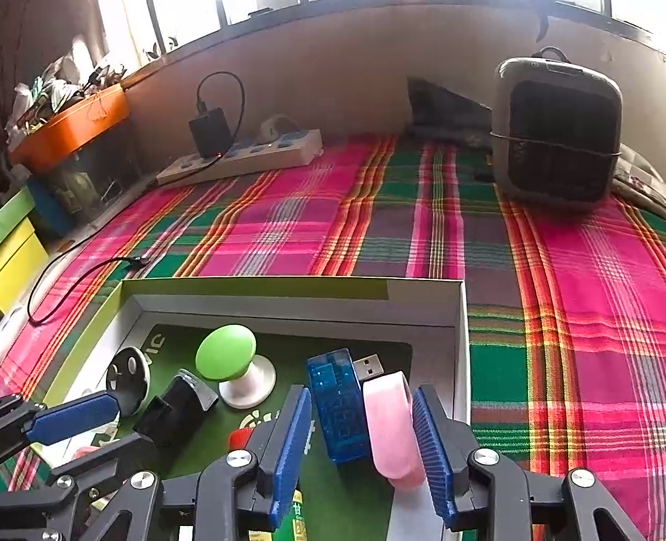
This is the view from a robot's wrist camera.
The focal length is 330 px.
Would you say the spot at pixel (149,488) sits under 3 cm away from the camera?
No
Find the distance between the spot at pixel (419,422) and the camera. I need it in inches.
3.9
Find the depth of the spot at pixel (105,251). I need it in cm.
35.8
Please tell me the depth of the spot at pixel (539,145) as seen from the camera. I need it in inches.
8.6
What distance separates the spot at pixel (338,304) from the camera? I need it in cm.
17.8
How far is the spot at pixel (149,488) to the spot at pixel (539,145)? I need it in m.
0.310
